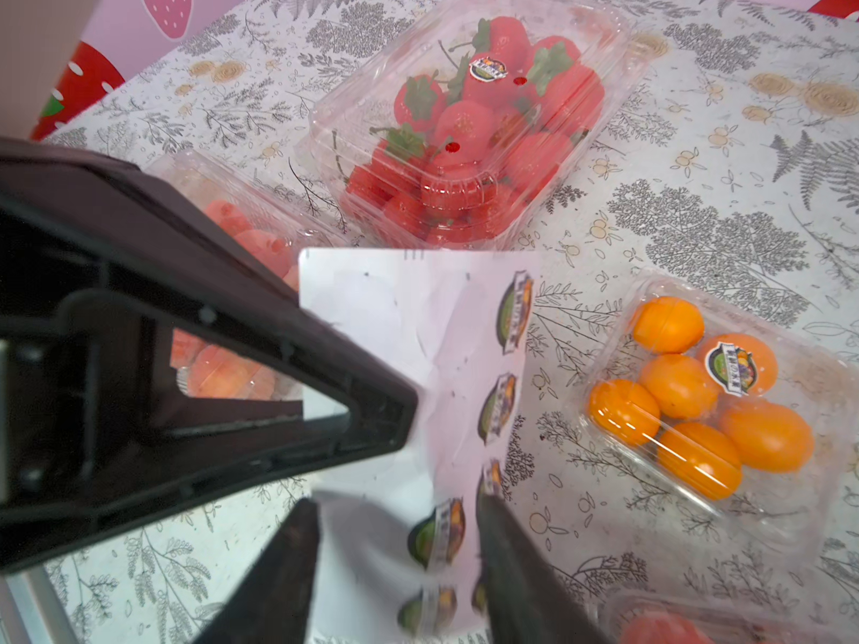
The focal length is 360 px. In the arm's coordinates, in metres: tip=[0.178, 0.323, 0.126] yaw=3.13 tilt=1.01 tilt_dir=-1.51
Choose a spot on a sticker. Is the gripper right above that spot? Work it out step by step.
Sticker: pixel (736, 379)
Where the gripper would land: (398, 521)
Offset right in the picture: about 0.153 m
Offset up in the picture: about 0.060 m
Picture right, in the arm's axes = (cos(yaw), sin(yaw)) = (cos(3.13), sin(3.13)) = (-1.000, 0.012)
Picture up, in the arm's axes = (-sin(yaw), cos(yaw)) = (-0.012, -1.000)
Move = offset right * picture right + offset up * picture up = 0.153 * (-1.000, 0.012) + 0.060 * (-0.012, -1.000) = (-0.154, -0.058) m
Goal = tip + move = (0.178, 0.323) + (-0.154, -0.058) = (0.024, 0.265) m
Distance to move = sqrt((-0.154)^2 + (-0.058)^2) = 0.165 m
Lined up (within 0.02 m)? 0.165 >= 0.02, so no
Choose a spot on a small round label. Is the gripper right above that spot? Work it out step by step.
Small round label: pixel (486, 68)
Where the gripper would land: (398, 521)
Offset right in the picture: about 0.050 m
Offset up in the picture: about 0.228 m
Picture right, in the arm's axes = (cos(yaw), sin(yaw)) = (cos(3.13), sin(3.13)) = (-1.000, 0.012)
Picture up, in the arm's axes = (-sin(yaw), cos(yaw)) = (-0.012, -1.000)
Move = offset right * picture right + offset up * picture up = 0.050 * (-1.000, 0.012) + 0.228 * (-0.012, -1.000) = (-0.053, -0.227) m
Goal = tip + move = (0.178, 0.323) + (-0.053, -0.227) = (0.125, 0.096) m
Distance to move = sqrt((-0.053)^2 + (-0.227)^2) = 0.233 m
Lined up (within 0.02 m)? 0.233 >= 0.02, so no
